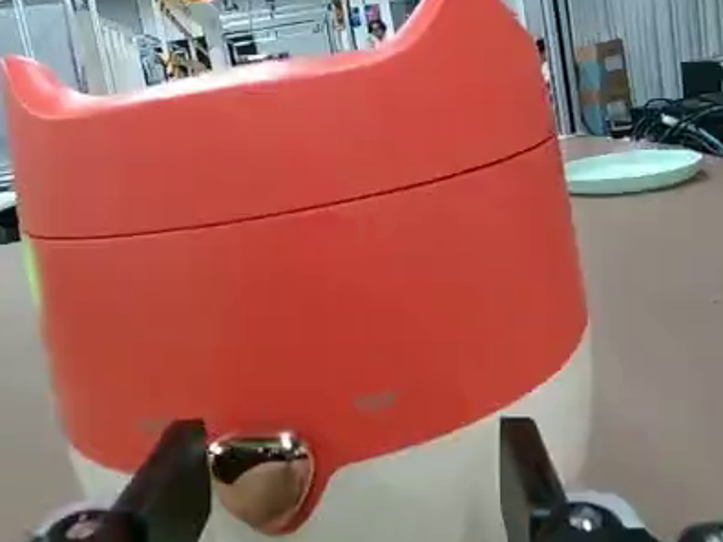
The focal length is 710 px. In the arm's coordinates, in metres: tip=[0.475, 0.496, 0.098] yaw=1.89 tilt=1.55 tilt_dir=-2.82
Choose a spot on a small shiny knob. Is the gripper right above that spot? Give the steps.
Small shiny knob: pixel (258, 471)
Going straight down, the gripper lands: below the picture
Error right in the picture ≈ -0.025 m
Error up in the picture ≈ 0.005 m
Picture right, in the arm's axes = (cos(yaw), sin(yaw)) = (cos(1.89), sin(1.89)) = (-0.314, 0.949)
Picture up, in the arm's axes = (-sin(yaw), cos(yaw)) = (-0.949, -0.314)
Move = error right × picture right + error up × picture up = -0.025 × (-0.314, 0.949) + 0.005 × (-0.949, -0.314) = (0.003, -0.025) m
Target = tip + move = (0.475, 0.496) + (0.003, -0.025) = (0.478, 0.471) m
Distance to move = √(0.003² + (-0.025)²) = 0.025 m
Lined up (within 0.02 m)? 0.025 ≥ 0.02, so no
